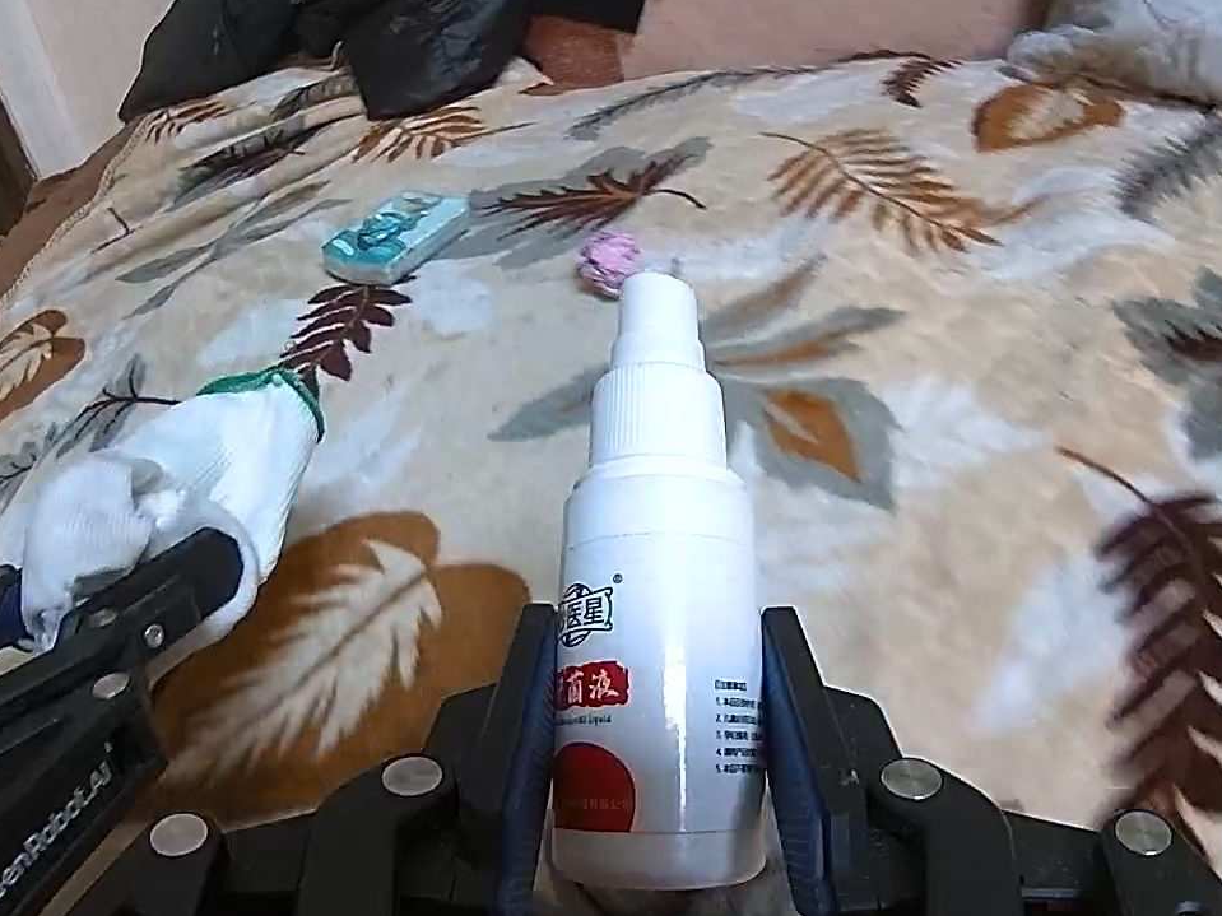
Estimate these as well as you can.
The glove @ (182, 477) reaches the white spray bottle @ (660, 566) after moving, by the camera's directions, 118 millimeters right, 6 millimeters down and 66 millimeters back.
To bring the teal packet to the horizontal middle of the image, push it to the right.
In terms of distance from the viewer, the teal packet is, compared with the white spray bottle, farther.
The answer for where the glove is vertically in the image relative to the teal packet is down.
